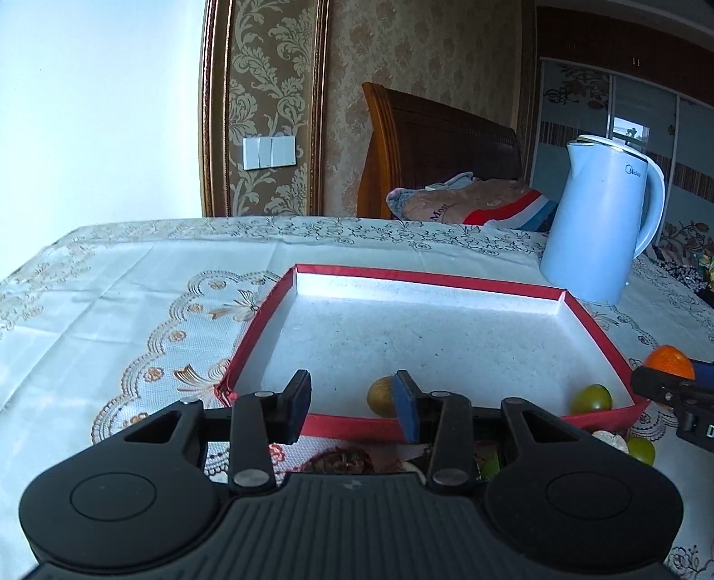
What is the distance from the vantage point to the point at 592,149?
0.35 meters

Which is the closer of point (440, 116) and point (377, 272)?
point (377, 272)

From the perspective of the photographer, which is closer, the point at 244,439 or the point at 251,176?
the point at 244,439

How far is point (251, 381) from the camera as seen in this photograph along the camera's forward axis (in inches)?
9.00

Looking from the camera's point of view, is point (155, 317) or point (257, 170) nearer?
point (155, 317)

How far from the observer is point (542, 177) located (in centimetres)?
314.6

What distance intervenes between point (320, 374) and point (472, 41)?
214.7 cm

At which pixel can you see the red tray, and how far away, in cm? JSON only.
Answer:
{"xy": [427, 280], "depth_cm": 35.2}

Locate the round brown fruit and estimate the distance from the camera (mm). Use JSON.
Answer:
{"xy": [381, 395], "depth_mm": 211}

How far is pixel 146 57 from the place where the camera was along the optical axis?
21.86 inches

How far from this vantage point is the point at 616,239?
0.37m

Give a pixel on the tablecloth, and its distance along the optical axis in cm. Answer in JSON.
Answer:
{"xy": [128, 312], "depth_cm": 30.4}

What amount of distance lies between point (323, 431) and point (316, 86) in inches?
40.27

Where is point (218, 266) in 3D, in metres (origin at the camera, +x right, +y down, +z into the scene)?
(-0.180, -0.032, 0.419)

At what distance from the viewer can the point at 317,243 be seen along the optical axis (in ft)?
1.65

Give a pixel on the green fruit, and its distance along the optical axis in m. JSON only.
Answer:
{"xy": [591, 398], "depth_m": 0.201}

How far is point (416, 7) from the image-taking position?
1130 mm

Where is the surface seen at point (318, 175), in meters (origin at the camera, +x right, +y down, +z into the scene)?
(-0.123, -0.372, 1.063)

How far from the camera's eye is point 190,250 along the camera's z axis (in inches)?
17.96

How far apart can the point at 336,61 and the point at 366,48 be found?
17.3 cm

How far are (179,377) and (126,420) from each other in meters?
0.06
